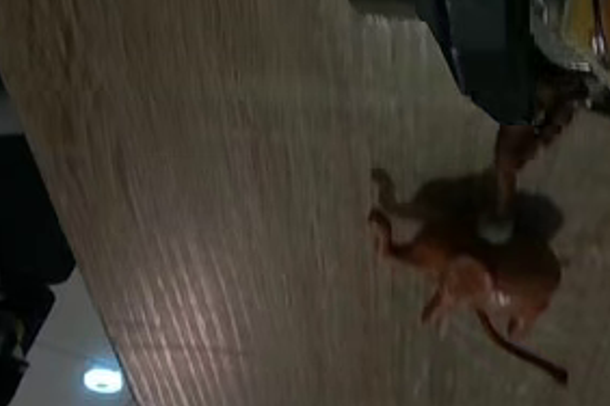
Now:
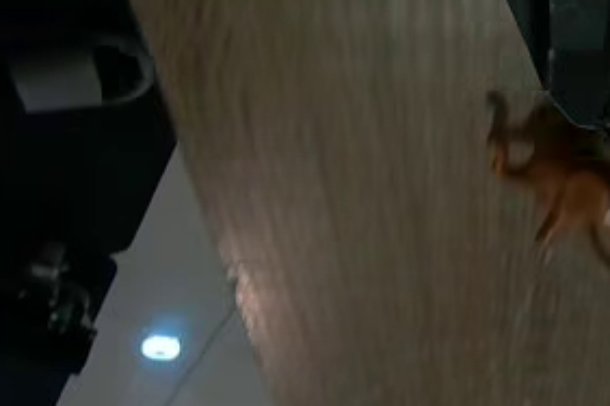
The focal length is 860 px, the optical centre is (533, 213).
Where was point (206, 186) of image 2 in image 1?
[81, 243]
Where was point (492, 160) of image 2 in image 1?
[375, 239]
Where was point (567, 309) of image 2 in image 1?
[465, 384]
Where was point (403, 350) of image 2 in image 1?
out of view
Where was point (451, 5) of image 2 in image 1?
[330, 79]
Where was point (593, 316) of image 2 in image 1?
[493, 391]
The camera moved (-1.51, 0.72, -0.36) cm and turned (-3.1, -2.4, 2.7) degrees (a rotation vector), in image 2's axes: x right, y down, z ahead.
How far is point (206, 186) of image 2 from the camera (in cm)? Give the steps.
Same point in image 1: (81, 243)
Lens distortion: small
Corrected for the turn = (81, 243) rotated by (3.1, 2.4, -2.7) degrees = (127, 216)
Disparity in x = 127 - 206 = -79 px
Pixels from centre = 127 - 533 = -406 px
Depth = (focal length × move right - pixels from centre × move ahead) / disparity = (860 × (-1.51) - (-406) × (-0.36)) / (-79) = (-1298.6 - 146.16) / (-79) = -1444.76 / (-79) = 18.3 cm
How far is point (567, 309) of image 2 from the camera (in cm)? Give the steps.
Same point in image 1: (465, 384)
Lens distortion: small
Corrected for the turn = (465, 384) rotated by (3.1, 2.4, -2.7) degrees = (509, 338)
Disparity in x = 509 - 567 = -58 px
Pixels from centre = 509 - 533 = -24 px
Depth = (focal length × move right - pixels from centre × move ahead) / disparity = (860 × (-1.51) - (-24) × (-0.36)) / (-58) = (-1298.6 - 8.64) / (-58) = -1307.24 / (-58) = 22.5 cm
